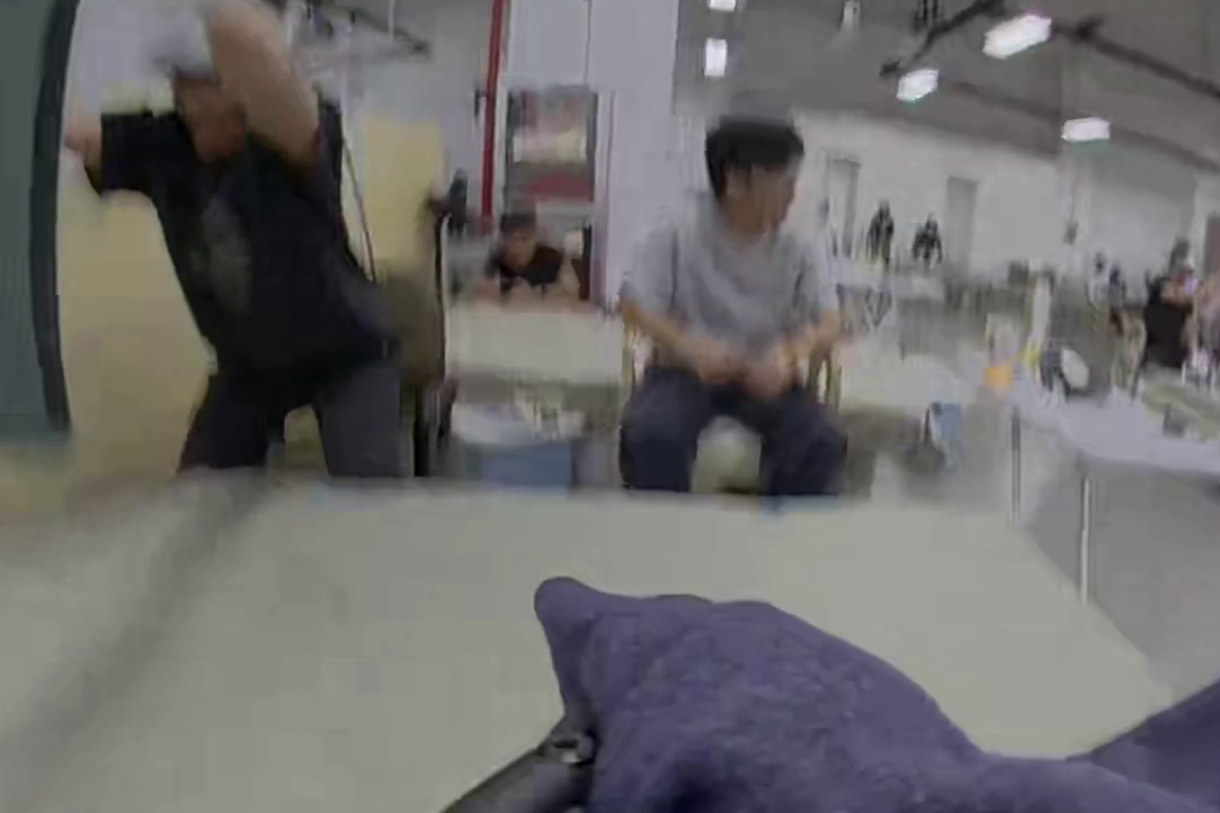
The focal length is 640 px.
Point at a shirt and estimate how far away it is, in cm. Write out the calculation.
Position in the image: (742, 292)
Opposite edges: (644, 240), (821, 317)
Span in the image = √((821 - 644)² + (317 - 240)²) = 193 px
Real span ≈ 50.5 cm
Depth = focal length × real span / span in the image = 640 × 50.5 / 193 = 167.5 cm
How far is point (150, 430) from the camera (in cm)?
150.7
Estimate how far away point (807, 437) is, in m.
1.473
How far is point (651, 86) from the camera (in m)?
3.696
